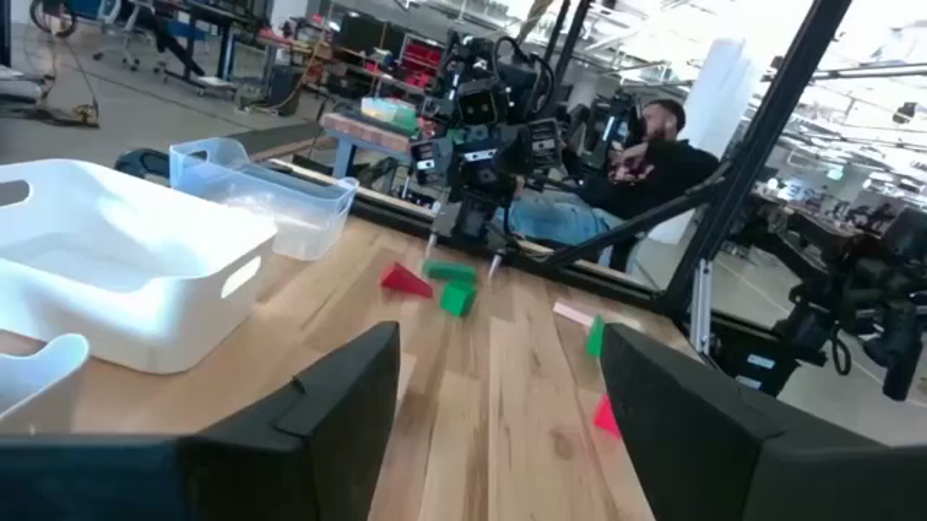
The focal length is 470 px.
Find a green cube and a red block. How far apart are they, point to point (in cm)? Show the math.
Green cube: at (442, 269), depth ≈ 63.5 cm
Red block: at (397, 280), depth ≈ 56.4 cm
Offset across the image ≈ 5.2 cm
Depth offset = 63.5 - 56.4 = 7.1 cm
Straight-line distance = √(offset across the image² + depth offset²) = √(5.2² + 7.1²) = 8.8 cm
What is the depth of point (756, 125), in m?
0.674
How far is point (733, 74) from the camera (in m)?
3.646
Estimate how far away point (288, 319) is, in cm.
43.4
